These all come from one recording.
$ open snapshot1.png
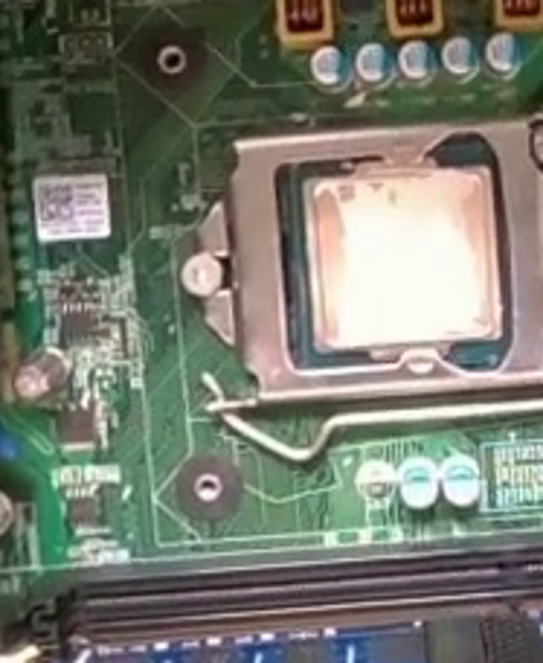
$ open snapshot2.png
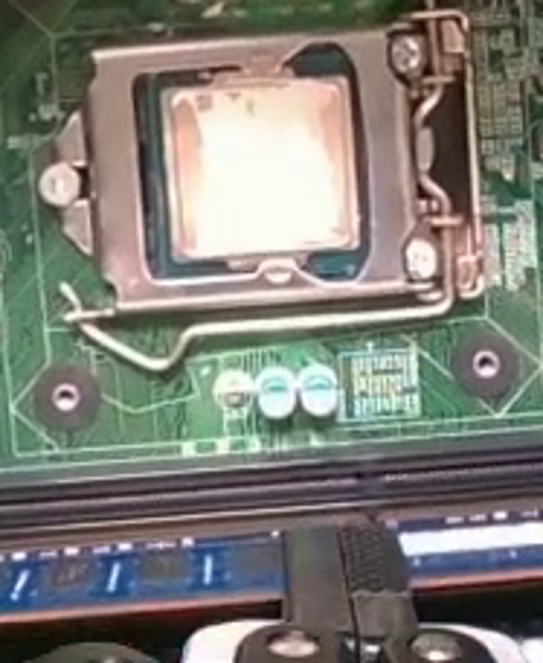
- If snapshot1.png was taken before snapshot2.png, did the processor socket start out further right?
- yes
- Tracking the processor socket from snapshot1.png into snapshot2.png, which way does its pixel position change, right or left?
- left
